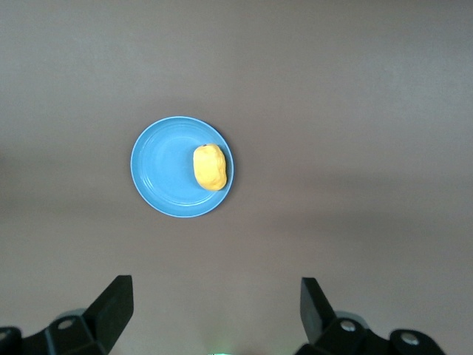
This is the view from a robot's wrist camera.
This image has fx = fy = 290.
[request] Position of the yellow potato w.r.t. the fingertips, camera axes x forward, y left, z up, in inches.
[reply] (13.8, 1.6, 3.8)
